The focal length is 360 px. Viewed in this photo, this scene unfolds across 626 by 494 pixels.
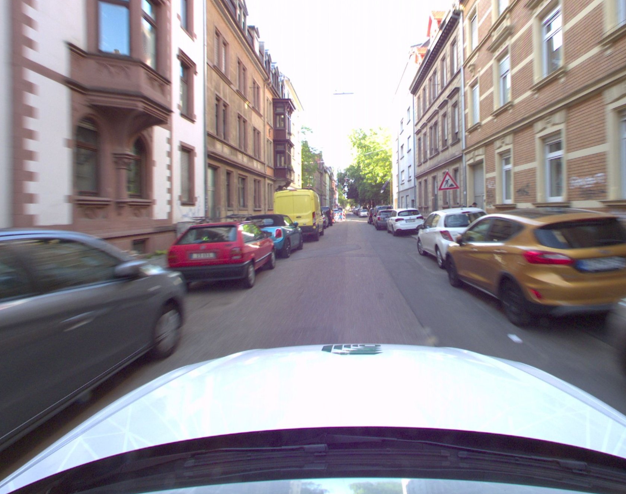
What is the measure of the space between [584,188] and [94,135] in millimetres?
12327

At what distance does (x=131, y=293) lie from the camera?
11.4ft

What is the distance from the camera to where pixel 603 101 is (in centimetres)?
735

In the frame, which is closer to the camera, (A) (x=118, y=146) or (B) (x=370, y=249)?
(A) (x=118, y=146)

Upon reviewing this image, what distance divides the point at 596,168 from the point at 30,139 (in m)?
12.0

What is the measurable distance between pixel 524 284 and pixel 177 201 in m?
12.3

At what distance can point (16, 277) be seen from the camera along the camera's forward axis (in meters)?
2.57

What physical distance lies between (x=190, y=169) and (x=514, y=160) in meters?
12.3

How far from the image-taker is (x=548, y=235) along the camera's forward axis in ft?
13.8

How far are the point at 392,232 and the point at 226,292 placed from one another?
1698cm

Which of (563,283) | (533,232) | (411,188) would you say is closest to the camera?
(563,283)

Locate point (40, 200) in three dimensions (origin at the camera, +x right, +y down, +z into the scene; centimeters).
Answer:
(-531, -94, 760)

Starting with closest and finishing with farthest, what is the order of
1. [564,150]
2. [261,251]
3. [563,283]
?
[563,283] → [261,251] → [564,150]

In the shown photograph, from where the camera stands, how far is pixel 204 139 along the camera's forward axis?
15799 millimetres

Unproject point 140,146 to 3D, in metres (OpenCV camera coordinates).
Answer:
(-5.15, -3.05, 11.19)

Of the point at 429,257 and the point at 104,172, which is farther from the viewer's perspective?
the point at 429,257

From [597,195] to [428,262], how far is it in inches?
173

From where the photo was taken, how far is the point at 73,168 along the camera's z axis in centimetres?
838

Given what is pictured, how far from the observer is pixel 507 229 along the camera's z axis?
196 inches

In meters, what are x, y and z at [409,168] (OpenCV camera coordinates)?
(9.55, -7.59, 33.92)

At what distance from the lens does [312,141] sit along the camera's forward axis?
179ft

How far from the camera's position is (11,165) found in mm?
7083

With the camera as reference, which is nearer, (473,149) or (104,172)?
(104,172)
